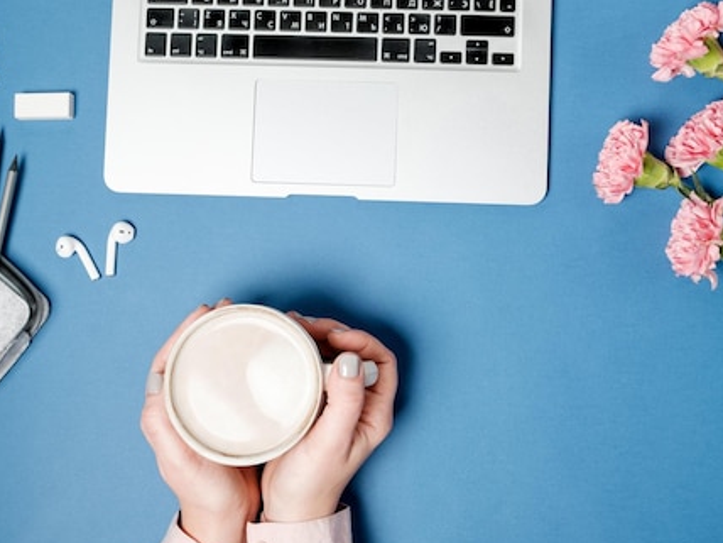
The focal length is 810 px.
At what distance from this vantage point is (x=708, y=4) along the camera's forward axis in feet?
2.39

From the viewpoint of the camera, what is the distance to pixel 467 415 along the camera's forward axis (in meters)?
0.81

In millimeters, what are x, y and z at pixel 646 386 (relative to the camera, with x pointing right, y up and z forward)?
(280, -113, 805)

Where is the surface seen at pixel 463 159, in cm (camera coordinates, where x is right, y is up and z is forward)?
(10, 11, 79)

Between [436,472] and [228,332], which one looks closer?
[228,332]

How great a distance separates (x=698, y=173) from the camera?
2.63 feet

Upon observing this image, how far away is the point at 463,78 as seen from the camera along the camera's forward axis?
785 millimetres

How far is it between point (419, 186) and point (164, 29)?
0.30 m

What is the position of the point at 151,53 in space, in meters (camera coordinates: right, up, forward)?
(-0.21, 0.22, 0.80)

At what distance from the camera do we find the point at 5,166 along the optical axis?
32.9 inches

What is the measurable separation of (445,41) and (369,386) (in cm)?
34

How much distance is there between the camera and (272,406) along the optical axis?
2.09 feet

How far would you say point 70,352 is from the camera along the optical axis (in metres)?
0.83

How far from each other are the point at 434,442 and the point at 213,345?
0.91ft

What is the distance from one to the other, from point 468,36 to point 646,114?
0.64 feet

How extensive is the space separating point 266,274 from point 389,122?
20 centimetres

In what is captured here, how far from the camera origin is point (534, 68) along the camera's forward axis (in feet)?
2.58

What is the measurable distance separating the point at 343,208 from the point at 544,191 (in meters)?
0.20

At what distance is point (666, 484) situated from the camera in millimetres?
804

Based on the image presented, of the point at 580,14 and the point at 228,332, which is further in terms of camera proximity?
the point at 580,14
